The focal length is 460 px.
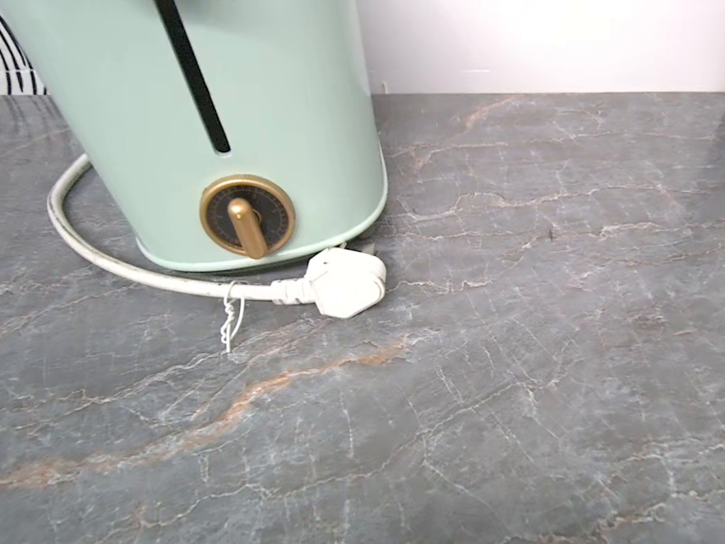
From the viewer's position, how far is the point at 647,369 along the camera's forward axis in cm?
18.7

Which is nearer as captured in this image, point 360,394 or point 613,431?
point 613,431

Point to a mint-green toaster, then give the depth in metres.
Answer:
(220,87), 0.198 metres

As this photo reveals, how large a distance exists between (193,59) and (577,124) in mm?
281

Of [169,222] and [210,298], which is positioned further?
[210,298]

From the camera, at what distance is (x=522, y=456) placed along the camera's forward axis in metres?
0.17

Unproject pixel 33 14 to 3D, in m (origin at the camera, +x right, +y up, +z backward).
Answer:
(-0.107, 0.080, -0.193)

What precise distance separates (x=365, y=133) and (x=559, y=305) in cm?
12.8

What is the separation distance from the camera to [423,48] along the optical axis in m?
0.43

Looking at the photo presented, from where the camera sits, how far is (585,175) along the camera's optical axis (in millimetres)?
300

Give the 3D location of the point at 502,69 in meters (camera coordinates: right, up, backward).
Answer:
(0.132, 0.175, -0.425)

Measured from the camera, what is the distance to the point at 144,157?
0.22 m

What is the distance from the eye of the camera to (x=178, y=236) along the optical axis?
242 millimetres

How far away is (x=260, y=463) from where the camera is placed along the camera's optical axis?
0.632 feet

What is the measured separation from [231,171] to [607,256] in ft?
0.65

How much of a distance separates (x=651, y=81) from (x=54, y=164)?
0.49 metres

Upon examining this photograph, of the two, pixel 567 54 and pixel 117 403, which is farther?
pixel 567 54

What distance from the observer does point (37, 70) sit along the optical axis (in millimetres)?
213
